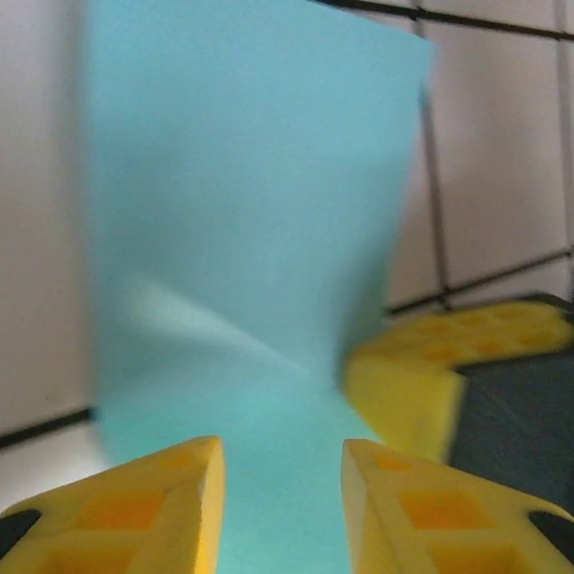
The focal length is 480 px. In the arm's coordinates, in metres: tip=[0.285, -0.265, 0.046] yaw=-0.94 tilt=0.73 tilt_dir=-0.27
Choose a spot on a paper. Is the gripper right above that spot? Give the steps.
Paper: at (253, 118)
Going straight down, the gripper lands at: (195, 412)
Gap right in the image: about 0.018 m
Gap up in the image: about 0.079 m
Image right, in the arm's axes = (cos(yaw), sin(yaw)) = (cos(-0.94), sin(-0.94)) = (0.590, -0.808)
Image up, in the arm's axes = (-sin(yaw), cos(yaw)) = (0.808, 0.590)
Move = gap right * image right + gap up * image up = 0.018 * (0.590, -0.808) + 0.079 * (0.808, 0.590) = (0.074, 0.032) m
Target = tip + move = (0.285, -0.265) + (0.074, 0.032) = (0.359, -0.233) m
Length of the move = sqrt(0.074^2 + 0.032^2) = 0.081 m
Lined up (within 0.02 m)? 0.081 >= 0.02, so no
